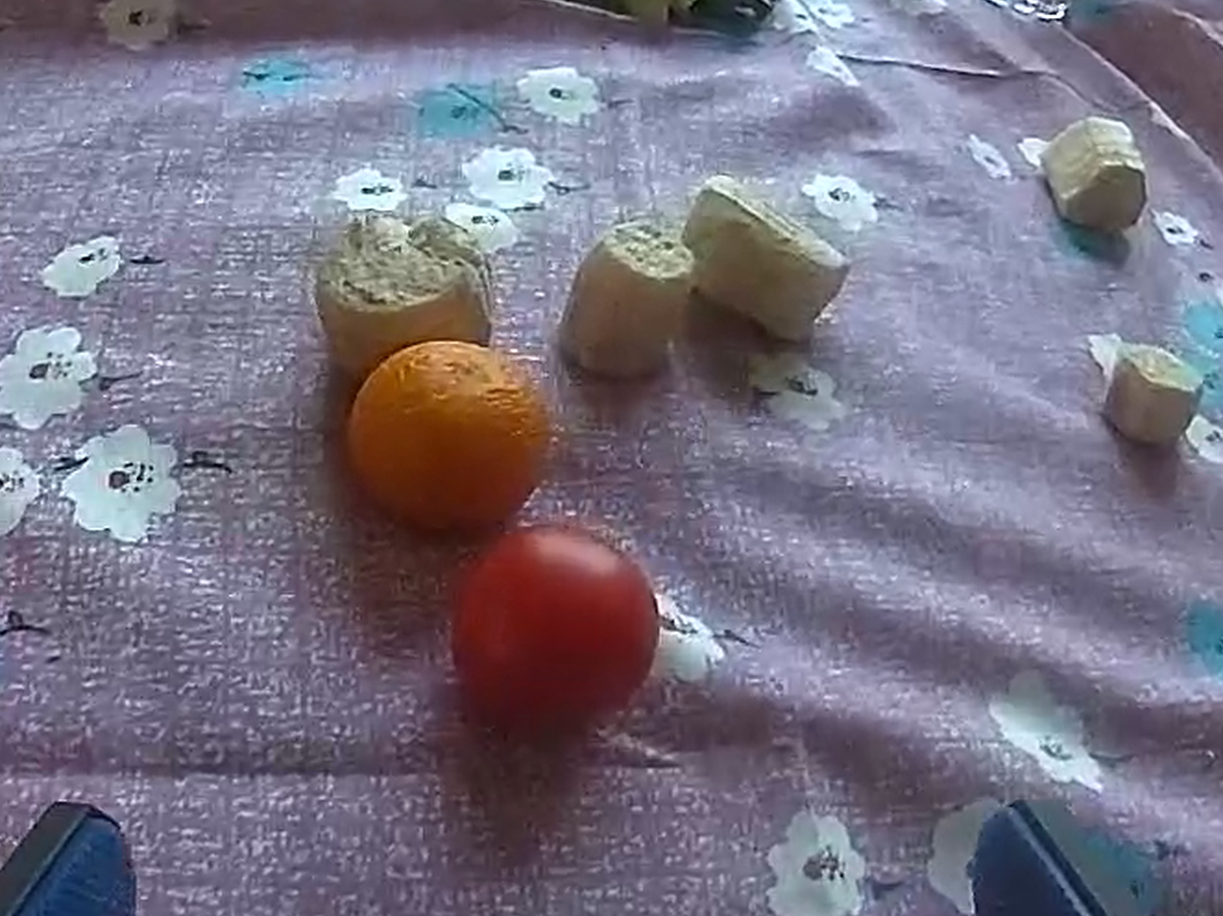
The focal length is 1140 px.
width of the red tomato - 0.032 meters
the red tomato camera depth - 0.170 meters
